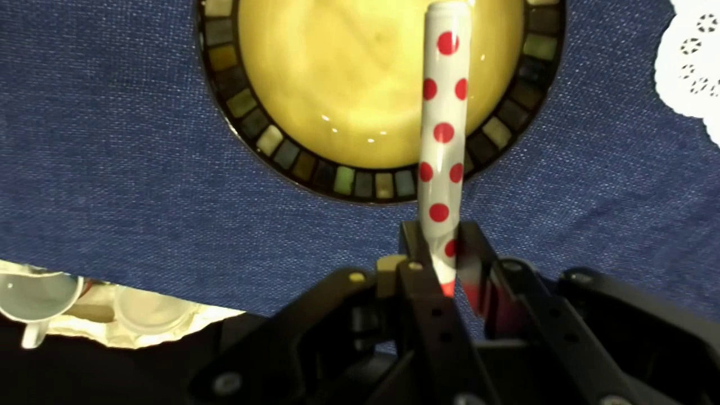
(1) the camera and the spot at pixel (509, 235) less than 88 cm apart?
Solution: yes
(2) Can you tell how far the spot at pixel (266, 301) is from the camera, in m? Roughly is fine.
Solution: 0.42 m
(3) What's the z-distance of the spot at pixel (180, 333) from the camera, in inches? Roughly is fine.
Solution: 25 in
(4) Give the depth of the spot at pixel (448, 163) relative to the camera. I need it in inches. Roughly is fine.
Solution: 6 in
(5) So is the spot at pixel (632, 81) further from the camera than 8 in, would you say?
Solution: yes
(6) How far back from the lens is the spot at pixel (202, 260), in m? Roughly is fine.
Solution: 0.39 m
